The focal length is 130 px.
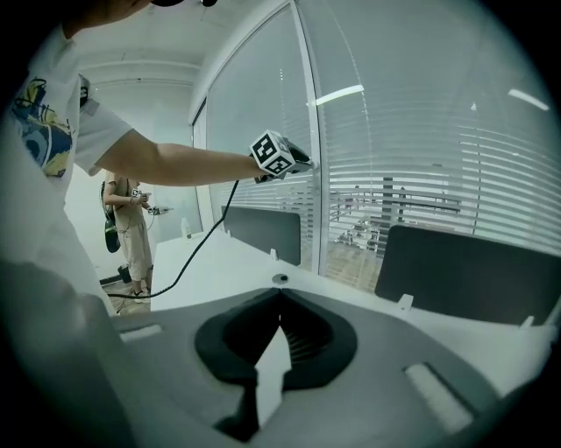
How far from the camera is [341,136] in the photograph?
1.194ft

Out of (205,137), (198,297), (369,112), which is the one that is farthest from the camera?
(205,137)

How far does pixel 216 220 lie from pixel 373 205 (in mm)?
1304

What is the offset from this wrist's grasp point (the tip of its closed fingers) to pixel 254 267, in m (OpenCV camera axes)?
(-0.119, 0.157, 0.489)

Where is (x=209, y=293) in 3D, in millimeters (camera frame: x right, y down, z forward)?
(-268, 267, 427)

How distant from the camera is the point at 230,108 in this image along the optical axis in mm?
772

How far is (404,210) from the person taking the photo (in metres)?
0.283

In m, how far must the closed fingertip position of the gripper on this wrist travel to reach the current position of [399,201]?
0.394

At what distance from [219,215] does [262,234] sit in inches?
27.56

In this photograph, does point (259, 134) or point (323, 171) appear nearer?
point (323, 171)

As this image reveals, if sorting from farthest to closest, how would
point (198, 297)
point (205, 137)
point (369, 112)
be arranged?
point (205, 137) → point (198, 297) → point (369, 112)

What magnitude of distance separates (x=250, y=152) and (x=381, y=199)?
678mm

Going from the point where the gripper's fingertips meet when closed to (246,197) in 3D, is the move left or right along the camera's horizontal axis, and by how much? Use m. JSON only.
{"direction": "left", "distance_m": 0.205}

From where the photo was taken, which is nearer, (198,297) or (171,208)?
(198,297)

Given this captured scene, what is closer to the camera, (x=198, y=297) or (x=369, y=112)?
(x=369, y=112)

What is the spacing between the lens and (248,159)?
0.297 metres

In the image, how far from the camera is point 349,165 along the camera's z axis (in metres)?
0.371

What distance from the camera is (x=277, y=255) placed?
0.643 m

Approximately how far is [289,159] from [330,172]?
200 mm

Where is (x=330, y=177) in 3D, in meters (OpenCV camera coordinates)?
(0.165, -0.155, 0.421)

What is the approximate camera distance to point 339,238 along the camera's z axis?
436 millimetres

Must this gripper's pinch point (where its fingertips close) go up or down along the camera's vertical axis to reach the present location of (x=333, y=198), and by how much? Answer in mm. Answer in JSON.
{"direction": "up", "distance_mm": 137}

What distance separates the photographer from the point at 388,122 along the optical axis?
0.836ft

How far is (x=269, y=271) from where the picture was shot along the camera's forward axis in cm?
55.7

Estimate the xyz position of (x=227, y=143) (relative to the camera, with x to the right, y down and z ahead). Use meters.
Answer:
(-0.401, -0.594, 0.857)

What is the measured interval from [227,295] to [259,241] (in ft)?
1.163

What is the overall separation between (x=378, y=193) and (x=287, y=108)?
1.643 feet
